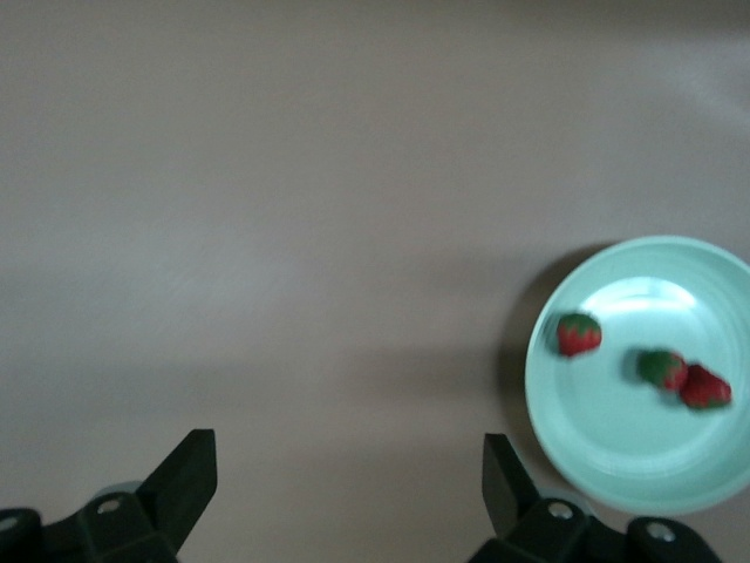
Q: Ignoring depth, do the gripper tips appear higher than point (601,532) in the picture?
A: yes
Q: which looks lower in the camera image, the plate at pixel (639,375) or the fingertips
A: the fingertips
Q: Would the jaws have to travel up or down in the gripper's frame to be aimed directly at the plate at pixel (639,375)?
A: down
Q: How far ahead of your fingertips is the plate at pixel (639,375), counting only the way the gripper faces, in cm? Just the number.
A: 18.0
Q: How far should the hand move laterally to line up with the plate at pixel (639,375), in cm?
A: 20.9 right
